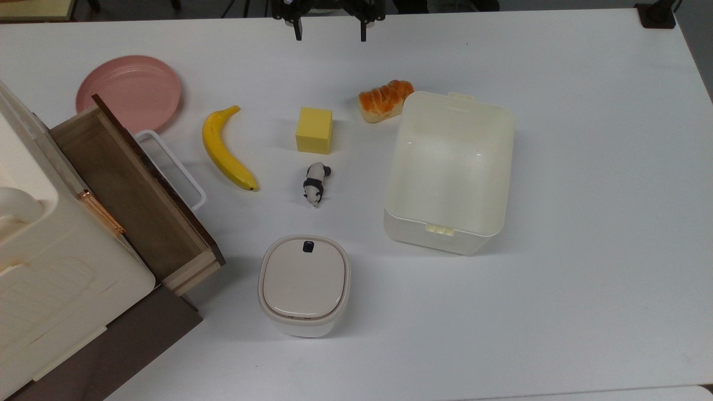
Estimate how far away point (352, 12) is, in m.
0.65
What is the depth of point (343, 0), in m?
0.64
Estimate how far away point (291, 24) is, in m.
0.69
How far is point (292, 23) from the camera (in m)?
0.69
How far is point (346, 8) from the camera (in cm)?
64.6
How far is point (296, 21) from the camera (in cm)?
68.6
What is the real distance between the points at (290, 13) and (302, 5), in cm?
2.9
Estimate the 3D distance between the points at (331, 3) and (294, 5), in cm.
6.2
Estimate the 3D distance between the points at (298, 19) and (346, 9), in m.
0.09
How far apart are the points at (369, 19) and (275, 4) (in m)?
0.13
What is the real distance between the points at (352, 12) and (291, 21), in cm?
8.9
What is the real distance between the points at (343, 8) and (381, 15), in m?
0.05
